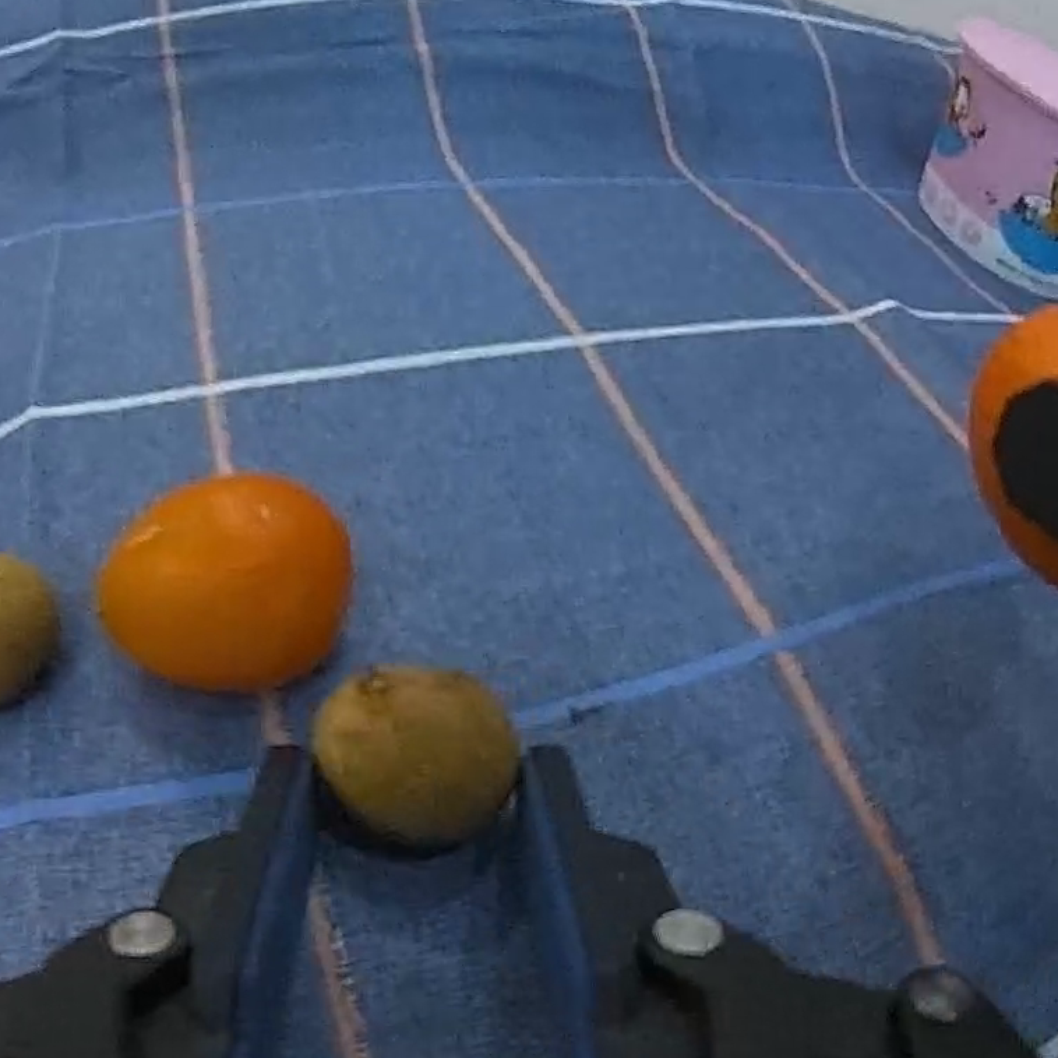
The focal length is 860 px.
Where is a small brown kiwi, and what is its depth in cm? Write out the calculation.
Location: (413, 754)
Edges: (313, 758), (519, 758)
Apparent size = 519 - 313 = 206 px
Physical size ~ 2.8 cm
Distance from the camera = focal length * physical size / apparent size = 860 * 2.8 / 206 = 11.7 cm
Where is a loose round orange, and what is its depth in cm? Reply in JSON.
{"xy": [225, 581], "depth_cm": 12.1}
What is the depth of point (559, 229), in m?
0.24
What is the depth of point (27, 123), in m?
0.24
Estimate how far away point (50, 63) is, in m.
0.24
